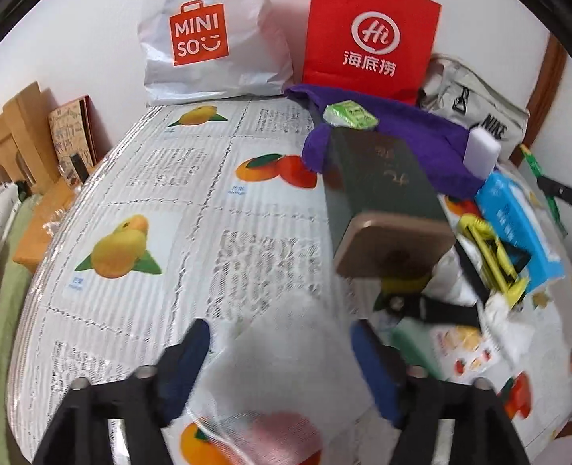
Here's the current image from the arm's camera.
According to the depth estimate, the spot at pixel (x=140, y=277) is 159 millimeters from the camera.
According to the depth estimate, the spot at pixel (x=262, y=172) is 244 millimeters from the camera.
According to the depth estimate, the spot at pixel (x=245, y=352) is 136 millimeters from the camera.
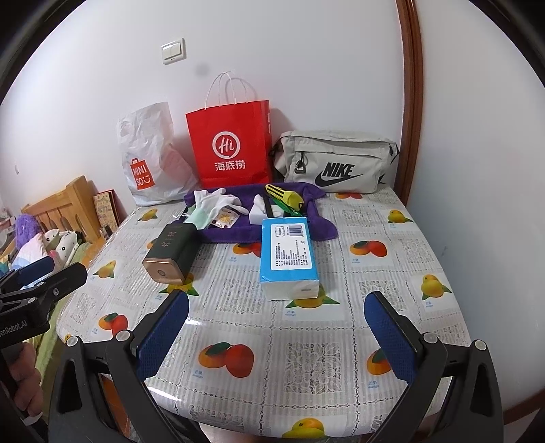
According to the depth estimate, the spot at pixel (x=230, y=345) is 276 millimeters from the camera.
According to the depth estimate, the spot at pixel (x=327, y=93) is 557 millimeters from the camera.
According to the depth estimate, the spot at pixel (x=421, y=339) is 62 millimeters from the camera.
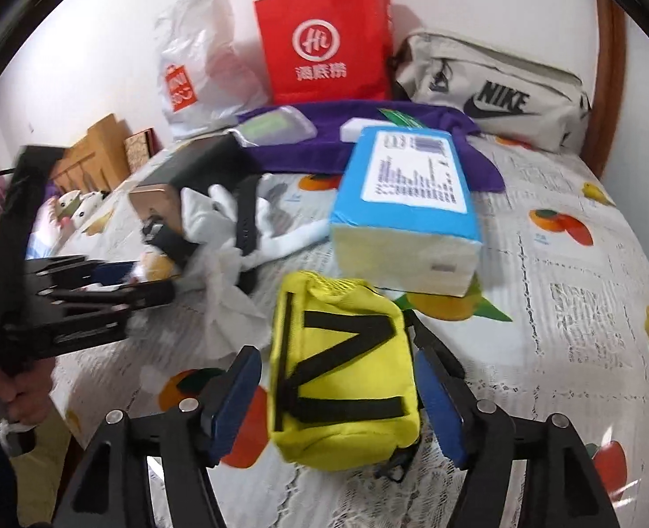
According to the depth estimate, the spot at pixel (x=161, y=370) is 158 millimeters from the camera.
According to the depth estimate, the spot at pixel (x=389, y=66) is 397 millimeters from the camera.
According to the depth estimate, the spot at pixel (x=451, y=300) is 167 millimeters from the camera.
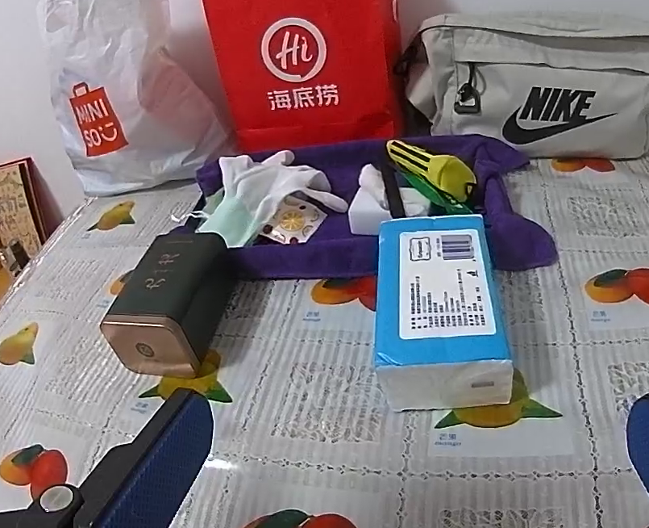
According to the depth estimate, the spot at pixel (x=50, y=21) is 535 millimeters from the camera.
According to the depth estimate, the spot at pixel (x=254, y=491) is 313 millimeters from the camera.
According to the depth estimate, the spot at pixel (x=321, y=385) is 375 millimeters from the camera.
